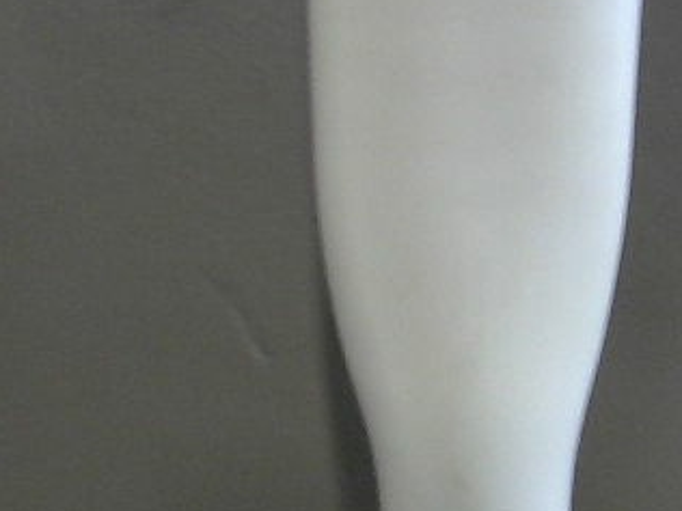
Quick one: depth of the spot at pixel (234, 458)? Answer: about 22.5 cm
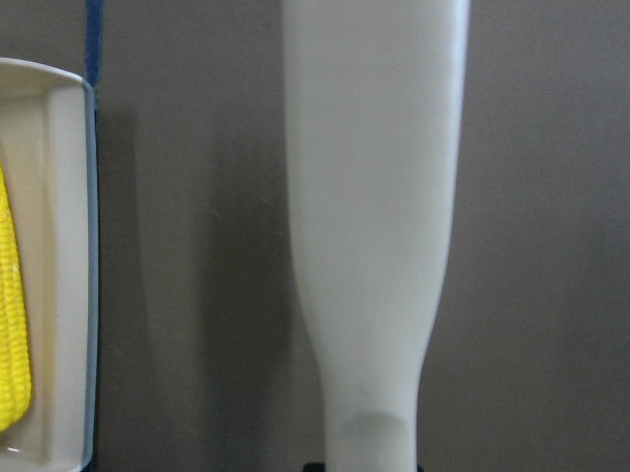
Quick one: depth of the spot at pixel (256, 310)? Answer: about 30.8 cm
